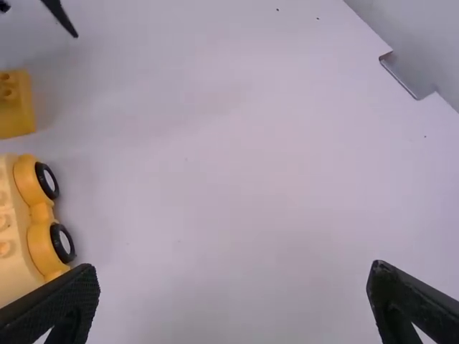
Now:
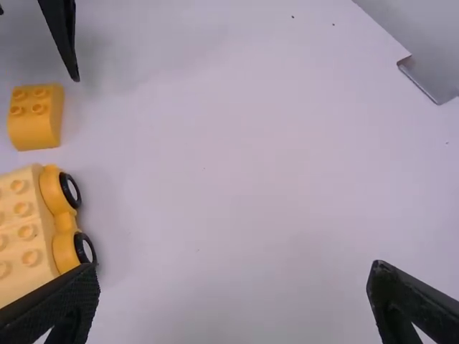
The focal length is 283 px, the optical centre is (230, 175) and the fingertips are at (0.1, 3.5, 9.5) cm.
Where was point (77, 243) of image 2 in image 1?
[54, 234]
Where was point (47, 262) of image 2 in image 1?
[21, 253]
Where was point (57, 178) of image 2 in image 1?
[32, 168]
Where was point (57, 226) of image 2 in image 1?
[33, 217]
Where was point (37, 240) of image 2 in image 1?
[10, 231]
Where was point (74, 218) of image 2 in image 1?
[51, 209]
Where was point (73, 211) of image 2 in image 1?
[50, 202]
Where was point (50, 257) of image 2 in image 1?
[24, 248]
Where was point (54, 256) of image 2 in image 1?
[28, 248]
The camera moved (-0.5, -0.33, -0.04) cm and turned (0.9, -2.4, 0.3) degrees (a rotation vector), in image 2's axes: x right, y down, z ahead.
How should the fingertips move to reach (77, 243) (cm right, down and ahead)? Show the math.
Same point in image 1: (54, 234)
Lens distortion: small
Corrected for the turn = (54, 234) rotated by (-0.9, 2.4, -0.3) degrees = (70, 238)
Parallax in x = 70 - 77 = -7 px, too small to triangulate
Depth by eye ~ 17.8 cm
Right of the camera = (x - centre x) * depth / focal length = (77 - 230) * 17.8 / 283 = -9.6 cm
Down from the camera = (y - centre y) * depth / focal length = (243 - 175) * 17.8 / 283 = 4.3 cm
From the fingertips = (right, down, depth) - fingertips = (-9.6, 4.3, 17.8) - (0.1, 3.5, 9.5) = (-9.7, 0.8, 8.3) cm
Between the fingers? no
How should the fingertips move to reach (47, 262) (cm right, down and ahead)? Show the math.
Same point in image 1: (21, 253)
Lens distortion: small
Corrected for the turn = (21, 253) rotated by (-0.9, 2.4, -0.3) degrees = (38, 256)
Parallax in x = 38 - 47 = -9 px, too small to triangulate
Depth by eye ~ 16.2 cm
Right of the camera ~ -10.6 cm
Down from the camera ~ 5.1 cm
From the fingertips = (right, down, depth) - fingertips = (-10.6, 5.1, 16.2) - (0.1, 3.5, 9.5) = (-10.7, 1.6, 6.7) cm
Between the fingers? no
